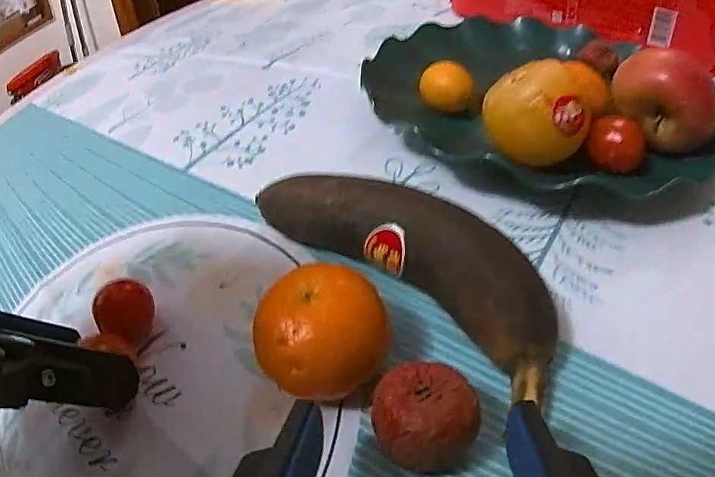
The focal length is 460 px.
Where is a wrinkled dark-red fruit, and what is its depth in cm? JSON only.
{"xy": [426, 417], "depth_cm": 12.2}
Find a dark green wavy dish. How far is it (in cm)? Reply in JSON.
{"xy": [416, 127], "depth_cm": 21.9}
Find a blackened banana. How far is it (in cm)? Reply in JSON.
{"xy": [436, 254], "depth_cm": 16.2}
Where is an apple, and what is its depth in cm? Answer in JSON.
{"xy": [666, 99], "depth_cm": 20.5}
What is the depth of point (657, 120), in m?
0.219
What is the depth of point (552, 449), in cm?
9.2
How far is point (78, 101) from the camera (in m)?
0.358
